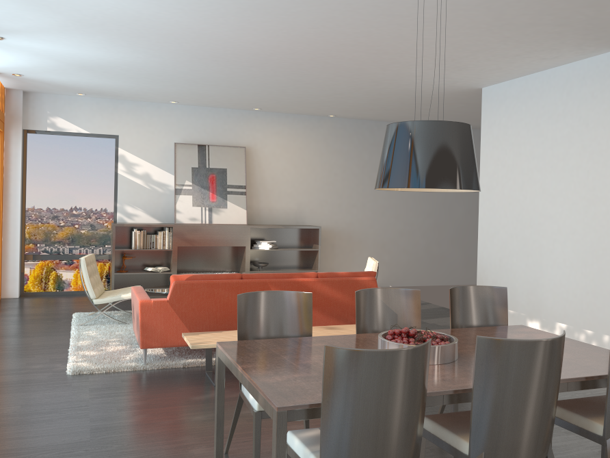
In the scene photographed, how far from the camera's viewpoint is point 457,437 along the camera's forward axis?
2.75 m

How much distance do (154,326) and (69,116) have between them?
17.8 ft

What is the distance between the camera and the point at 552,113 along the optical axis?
22.4ft

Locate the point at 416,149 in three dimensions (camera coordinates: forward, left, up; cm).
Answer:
(303, -56, 40)

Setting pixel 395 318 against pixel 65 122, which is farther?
pixel 65 122

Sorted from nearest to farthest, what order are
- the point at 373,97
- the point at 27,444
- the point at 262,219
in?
the point at 27,444 < the point at 373,97 < the point at 262,219

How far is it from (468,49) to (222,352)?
4326 mm

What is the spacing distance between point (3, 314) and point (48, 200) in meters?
2.27

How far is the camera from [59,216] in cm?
967

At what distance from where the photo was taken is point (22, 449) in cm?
370

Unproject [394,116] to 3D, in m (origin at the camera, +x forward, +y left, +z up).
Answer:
(10.81, -1.60, 2.01)

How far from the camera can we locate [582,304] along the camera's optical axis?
641 cm

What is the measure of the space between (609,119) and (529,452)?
454 centimetres

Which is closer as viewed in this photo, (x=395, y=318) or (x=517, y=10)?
(x=395, y=318)

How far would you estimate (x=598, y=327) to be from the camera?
20.4ft

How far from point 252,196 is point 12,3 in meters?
5.88

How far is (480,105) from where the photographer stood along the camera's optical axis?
9.43 meters

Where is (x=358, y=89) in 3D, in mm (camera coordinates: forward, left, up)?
(8386, -748, 1943)

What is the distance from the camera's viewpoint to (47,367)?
5508mm

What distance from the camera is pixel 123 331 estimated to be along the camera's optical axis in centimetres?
690

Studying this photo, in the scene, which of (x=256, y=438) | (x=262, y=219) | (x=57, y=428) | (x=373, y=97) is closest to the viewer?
(x=256, y=438)

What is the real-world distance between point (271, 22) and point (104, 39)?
1.89 metres
